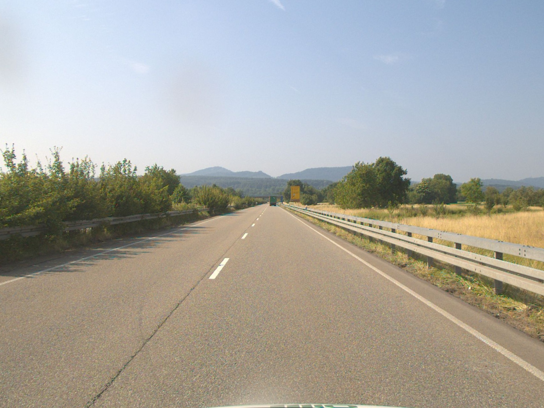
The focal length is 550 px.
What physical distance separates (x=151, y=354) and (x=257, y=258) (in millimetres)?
9562

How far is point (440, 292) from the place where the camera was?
9548 millimetres

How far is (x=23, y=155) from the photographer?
50.2ft

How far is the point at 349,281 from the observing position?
1077cm

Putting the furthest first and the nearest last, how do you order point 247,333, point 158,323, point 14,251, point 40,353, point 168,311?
point 14,251 > point 168,311 > point 158,323 > point 247,333 > point 40,353

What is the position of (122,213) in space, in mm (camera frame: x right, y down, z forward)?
(-6419, 385, 23806)

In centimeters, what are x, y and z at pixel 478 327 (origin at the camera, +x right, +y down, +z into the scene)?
(262, 150, 690)

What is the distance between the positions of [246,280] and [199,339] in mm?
4661

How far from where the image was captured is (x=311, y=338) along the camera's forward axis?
20.6 ft

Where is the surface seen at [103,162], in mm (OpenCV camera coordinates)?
(-7288, -1725, 23900)

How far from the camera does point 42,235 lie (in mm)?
15950

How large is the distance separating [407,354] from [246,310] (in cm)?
289

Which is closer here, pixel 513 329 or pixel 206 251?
pixel 513 329

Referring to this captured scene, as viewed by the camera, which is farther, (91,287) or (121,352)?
(91,287)

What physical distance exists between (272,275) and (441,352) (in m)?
6.12

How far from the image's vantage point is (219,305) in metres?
8.22

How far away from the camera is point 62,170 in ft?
61.2

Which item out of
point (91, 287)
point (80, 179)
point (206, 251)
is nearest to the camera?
point (91, 287)

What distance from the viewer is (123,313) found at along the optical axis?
7434 mm

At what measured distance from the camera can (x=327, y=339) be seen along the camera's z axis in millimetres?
6258

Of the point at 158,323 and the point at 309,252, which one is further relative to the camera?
the point at 309,252

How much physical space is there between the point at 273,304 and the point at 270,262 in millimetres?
5795

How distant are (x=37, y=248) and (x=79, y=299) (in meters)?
8.25
